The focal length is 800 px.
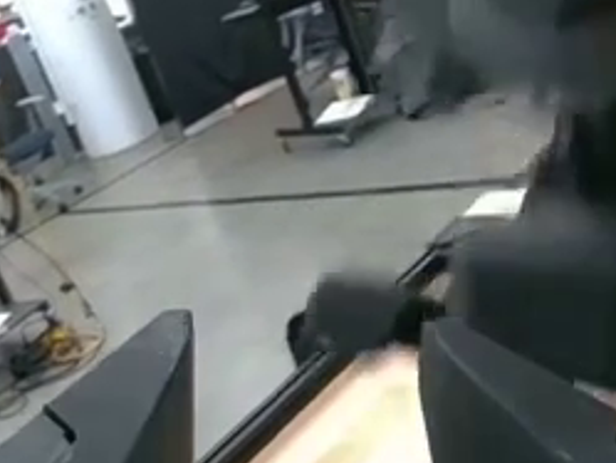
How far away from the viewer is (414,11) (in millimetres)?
202

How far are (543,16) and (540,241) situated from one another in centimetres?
5.3

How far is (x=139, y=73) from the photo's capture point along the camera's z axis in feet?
17.77

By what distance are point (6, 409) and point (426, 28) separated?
283.6 cm

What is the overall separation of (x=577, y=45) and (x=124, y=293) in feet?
10.74

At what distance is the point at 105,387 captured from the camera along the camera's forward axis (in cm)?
7.9

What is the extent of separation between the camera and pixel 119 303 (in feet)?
10.59

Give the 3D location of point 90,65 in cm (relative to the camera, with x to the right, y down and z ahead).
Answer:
(-149.5, -113.4, 534.8)

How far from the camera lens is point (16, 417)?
8.778 feet

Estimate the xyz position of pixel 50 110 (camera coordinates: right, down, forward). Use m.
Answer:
(-1.749, -0.822, 5.286)

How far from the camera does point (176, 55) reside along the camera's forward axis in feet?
15.68

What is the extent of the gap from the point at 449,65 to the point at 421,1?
20 mm

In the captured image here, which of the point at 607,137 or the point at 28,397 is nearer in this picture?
the point at 607,137

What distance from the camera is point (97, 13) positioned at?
530.1cm

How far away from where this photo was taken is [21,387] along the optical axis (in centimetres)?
286.2

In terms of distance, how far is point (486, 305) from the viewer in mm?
198

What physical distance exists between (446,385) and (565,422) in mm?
19

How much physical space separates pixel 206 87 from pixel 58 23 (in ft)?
4.11

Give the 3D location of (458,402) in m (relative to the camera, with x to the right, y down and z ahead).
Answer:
(0.017, 0.019, 0.092)
